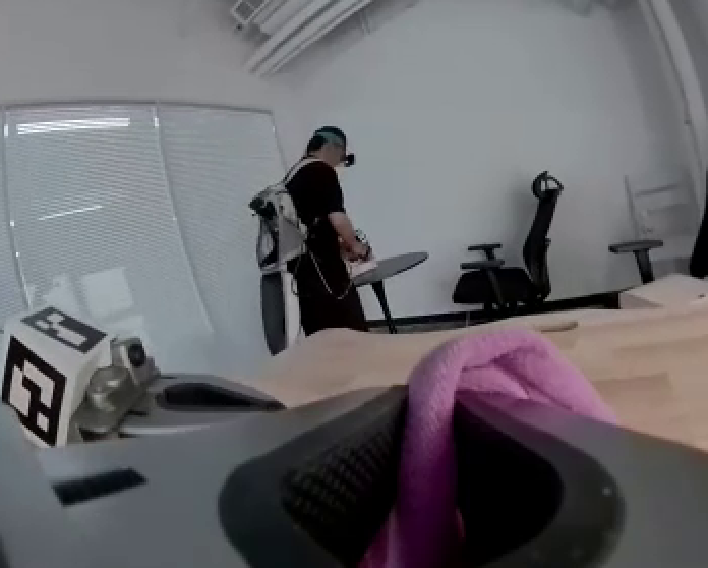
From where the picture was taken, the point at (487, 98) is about one hundred seventy-four centimetres away.
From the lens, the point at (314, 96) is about two hundred sixty-seven centimetres away.
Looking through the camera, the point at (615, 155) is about one hundred thirty-three centimetres away.
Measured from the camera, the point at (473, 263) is one hundred fifty-nine centimetres away.
